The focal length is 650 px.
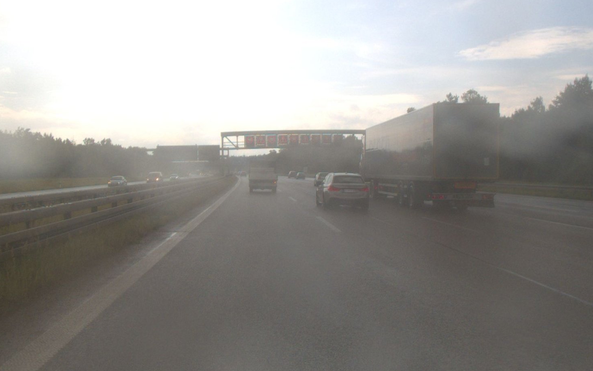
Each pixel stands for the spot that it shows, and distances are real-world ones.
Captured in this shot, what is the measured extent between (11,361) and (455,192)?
20413 millimetres

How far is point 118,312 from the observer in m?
7.21

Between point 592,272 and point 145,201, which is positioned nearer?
point 592,272

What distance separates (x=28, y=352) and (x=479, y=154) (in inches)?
803

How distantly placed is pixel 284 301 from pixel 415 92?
56.4ft

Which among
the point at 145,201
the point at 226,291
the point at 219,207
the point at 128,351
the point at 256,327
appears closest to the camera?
the point at 128,351

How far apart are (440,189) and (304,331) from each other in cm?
1834

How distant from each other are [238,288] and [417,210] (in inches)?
640

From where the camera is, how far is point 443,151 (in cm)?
2365

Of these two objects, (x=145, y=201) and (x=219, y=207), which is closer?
(x=145, y=201)

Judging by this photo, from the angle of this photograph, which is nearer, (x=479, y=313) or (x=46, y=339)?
(x=46, y=339)

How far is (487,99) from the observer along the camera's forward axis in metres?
23.9

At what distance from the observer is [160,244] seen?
1404cm

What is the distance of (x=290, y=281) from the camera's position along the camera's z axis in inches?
368

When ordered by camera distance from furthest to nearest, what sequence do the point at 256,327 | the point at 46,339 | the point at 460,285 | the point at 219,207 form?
the point at 219,207, the point at 460,285, the point at 256,327, the point at 46,339

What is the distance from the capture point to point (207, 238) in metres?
15.2

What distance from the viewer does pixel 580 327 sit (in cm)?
676

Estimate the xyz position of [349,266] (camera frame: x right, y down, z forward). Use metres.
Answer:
(0.87, 1.27, 10.81)

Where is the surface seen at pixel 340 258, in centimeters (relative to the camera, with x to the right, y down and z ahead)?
(79, 126, 1194)

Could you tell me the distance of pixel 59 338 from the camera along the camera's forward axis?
6.07m

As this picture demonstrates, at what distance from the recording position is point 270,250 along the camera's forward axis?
12.9 m

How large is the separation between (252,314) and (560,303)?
12.2 ft

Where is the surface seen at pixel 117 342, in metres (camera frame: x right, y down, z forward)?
(-1.64, 1.36, 5.94)
